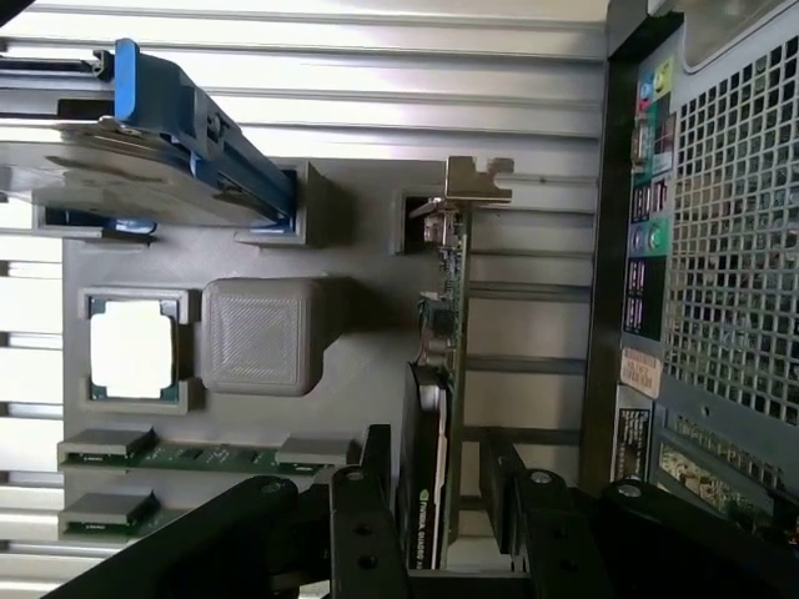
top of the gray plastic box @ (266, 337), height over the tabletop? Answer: Its top is 14.8 cm up.
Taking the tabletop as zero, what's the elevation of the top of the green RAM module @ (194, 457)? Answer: It reaches 3.2 cm.
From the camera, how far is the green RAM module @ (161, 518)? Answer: Roughly 26.5 cm.
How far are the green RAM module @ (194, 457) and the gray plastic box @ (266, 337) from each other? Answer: Somewhere around 16.5 cm.
